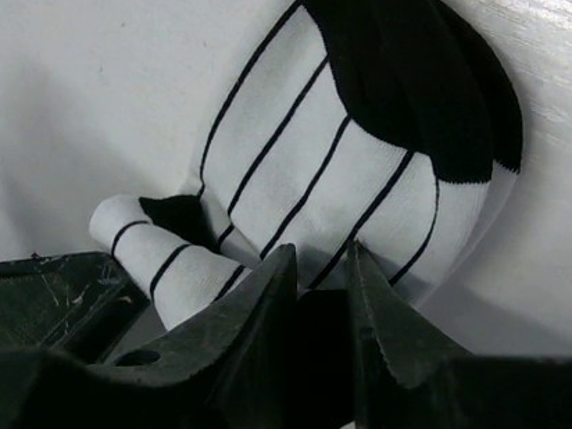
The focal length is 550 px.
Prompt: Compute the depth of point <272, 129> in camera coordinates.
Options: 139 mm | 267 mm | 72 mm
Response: 139 mm

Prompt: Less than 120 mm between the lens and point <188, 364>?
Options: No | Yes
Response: Yes

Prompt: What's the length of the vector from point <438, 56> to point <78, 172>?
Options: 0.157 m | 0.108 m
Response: 0.157 m

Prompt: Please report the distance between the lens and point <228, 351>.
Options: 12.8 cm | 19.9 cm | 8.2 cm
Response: 8.2 cm

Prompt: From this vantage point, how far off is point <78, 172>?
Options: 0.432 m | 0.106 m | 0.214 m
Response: 0.214 m

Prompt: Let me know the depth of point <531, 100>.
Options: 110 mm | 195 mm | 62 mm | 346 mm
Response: 110 mm

